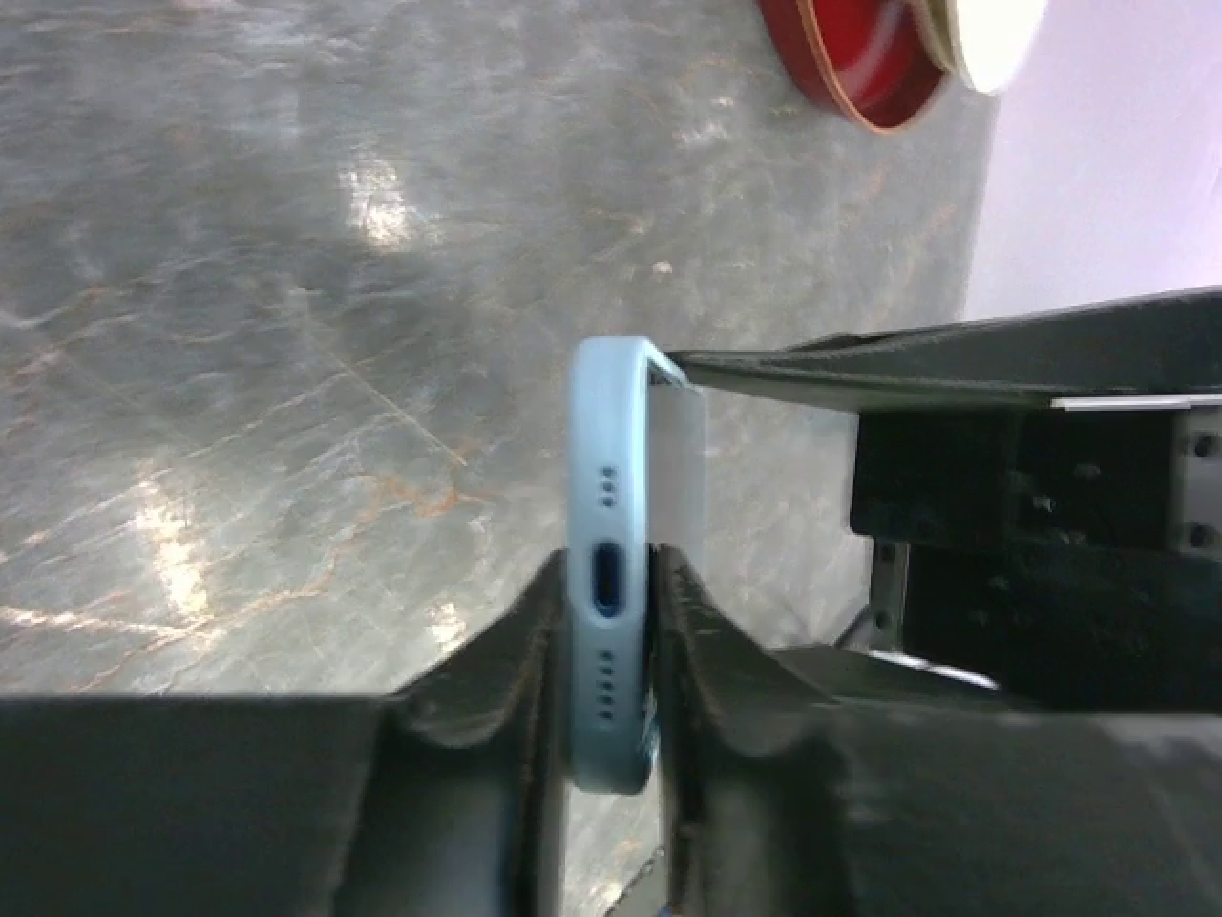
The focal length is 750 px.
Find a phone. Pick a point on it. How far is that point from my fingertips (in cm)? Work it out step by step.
Where the fingertips would meet: pixel (613, 554), depth ≈ 14.9 cm
Phone: pixel (608, 574), depth ≈ 11.1 cm
Forward = object depth - fingertip depth = 11.1 - 14.9 = -3.8 cm
Right of the fingertips ≈ 0.0 cm
Down from the fingertips ≈ -0.2 cm
Distance = sqrt(forward^2 + right^2 + down^2) = sqrt((-3.8)^2 + 0.0^2 + (-0.2)^2) = 3.8 cm
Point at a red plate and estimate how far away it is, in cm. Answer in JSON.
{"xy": [860, 67], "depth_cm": 39.2}
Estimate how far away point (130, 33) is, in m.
0.146
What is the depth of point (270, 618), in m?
0.204
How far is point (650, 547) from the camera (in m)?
0.136
